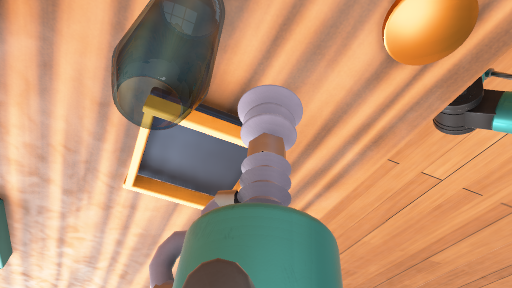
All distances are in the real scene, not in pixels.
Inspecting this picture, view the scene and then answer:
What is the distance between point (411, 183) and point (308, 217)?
1.67 m

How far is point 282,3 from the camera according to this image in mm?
243

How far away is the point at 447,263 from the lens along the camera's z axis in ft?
6.94

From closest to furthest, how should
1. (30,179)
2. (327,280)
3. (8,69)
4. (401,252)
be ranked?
(327,280) < (8,69) < (30,179) < (401,252)

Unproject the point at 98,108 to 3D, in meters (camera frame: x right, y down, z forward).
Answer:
(-0.156, -0.035, 0.322)

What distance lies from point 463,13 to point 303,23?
0.12 meters

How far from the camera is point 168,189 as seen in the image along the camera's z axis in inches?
14.29

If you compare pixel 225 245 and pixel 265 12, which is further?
pixel 265 12

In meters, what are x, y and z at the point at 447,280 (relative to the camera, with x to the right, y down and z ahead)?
(1.354, 0.965, 2.294)

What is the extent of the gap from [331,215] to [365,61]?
1.61 meters

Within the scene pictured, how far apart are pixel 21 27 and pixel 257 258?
30.2 cm

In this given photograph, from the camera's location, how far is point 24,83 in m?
0.30

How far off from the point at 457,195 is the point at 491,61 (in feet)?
5.25

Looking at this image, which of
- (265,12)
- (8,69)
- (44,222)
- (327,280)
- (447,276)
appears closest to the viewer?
(327,280)

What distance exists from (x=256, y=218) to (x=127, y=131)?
307mm

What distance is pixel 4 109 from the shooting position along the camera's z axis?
0.33 metres

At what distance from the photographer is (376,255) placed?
6.815ft

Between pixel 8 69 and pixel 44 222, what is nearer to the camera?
pixel 8 69

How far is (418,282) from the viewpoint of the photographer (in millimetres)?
2335

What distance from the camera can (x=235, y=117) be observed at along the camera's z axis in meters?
0.31

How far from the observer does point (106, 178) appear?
0.40 meters

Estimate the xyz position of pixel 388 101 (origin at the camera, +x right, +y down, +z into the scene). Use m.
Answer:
(0.124, -0.040, 0.303)

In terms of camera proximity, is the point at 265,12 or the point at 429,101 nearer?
the point at 265,12
